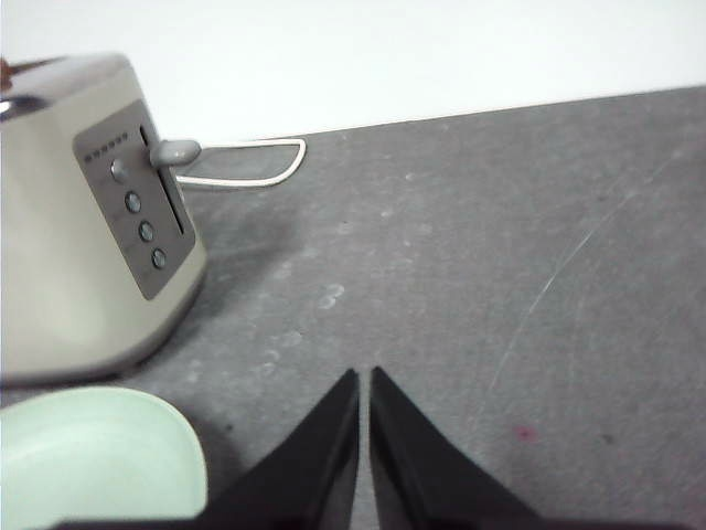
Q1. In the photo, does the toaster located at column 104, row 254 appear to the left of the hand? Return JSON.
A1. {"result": true}

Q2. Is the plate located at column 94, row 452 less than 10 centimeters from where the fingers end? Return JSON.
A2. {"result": false}

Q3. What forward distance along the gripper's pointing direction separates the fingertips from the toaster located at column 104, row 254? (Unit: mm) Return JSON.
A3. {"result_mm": 173}

